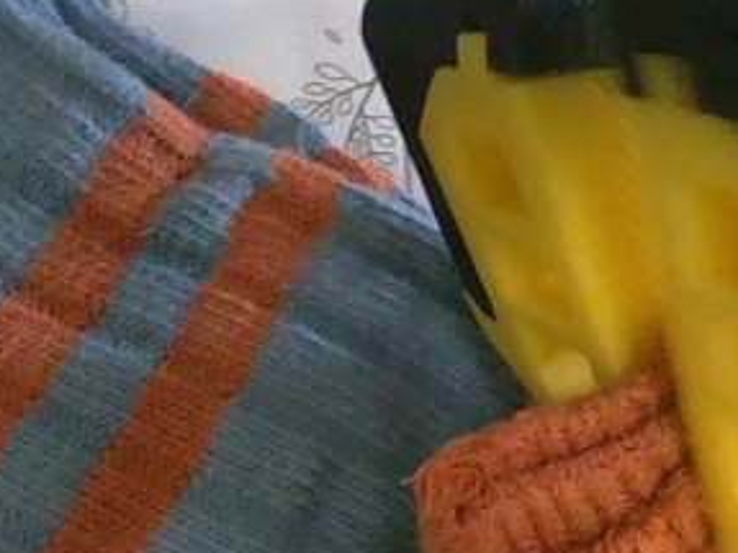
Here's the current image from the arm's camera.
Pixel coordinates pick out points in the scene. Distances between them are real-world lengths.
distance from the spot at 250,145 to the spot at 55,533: 5.7 cm
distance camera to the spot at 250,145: 14.2 cm
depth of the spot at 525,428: 9.5 cm
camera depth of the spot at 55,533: 11.9 cm
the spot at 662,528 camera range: 9.2 cm
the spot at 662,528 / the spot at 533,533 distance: 1.2 cm
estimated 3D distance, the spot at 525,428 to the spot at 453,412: 3.0 cm
